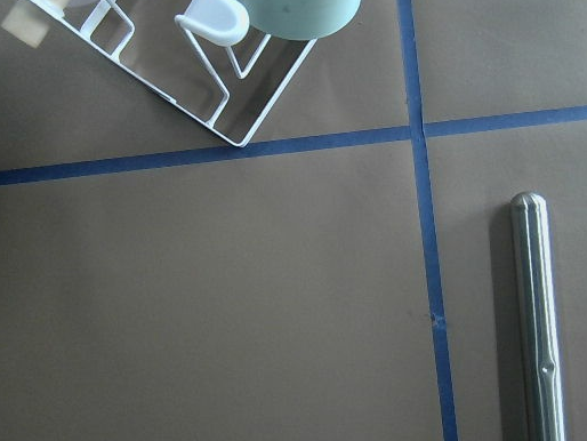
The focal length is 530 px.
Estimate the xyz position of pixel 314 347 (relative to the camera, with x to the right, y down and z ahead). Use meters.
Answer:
(0.015, 0.089, 0.372)

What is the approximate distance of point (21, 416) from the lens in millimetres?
378

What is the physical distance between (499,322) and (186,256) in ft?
0.730

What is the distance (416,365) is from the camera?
1.216 ft

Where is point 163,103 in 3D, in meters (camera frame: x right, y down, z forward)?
(-0.088, -0.080, 0.365)

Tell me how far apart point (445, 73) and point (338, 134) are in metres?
0.085

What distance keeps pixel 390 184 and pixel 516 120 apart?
99mm

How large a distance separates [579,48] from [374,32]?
5.66 inches

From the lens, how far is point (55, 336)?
374mm

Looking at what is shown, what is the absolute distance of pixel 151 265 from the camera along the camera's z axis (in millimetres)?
371

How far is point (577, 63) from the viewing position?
1.172ft

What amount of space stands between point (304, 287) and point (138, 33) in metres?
0.206

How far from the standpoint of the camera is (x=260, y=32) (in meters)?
0.359

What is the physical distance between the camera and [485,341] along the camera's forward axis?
369 millimetres

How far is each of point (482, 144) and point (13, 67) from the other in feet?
1.065

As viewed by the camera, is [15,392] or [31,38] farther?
[15,392]

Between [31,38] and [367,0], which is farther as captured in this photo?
[367,0]

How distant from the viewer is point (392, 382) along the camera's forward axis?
14.63 inches

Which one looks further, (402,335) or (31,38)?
(402,335)

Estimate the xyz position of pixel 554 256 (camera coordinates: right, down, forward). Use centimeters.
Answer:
(18.3, 2.5, 36.5)

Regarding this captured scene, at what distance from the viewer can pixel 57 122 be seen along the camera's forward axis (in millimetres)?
367
